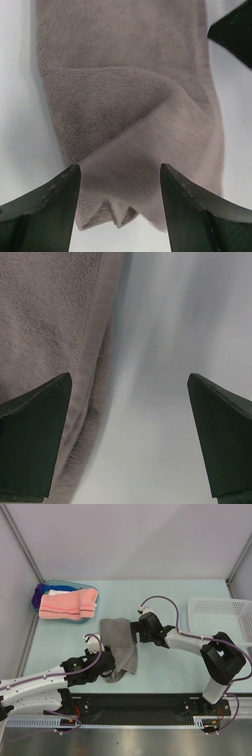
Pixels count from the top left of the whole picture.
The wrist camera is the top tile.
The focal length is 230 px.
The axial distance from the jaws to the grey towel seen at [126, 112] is 3.1 in.
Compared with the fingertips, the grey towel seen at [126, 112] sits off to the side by 0.2 in right.
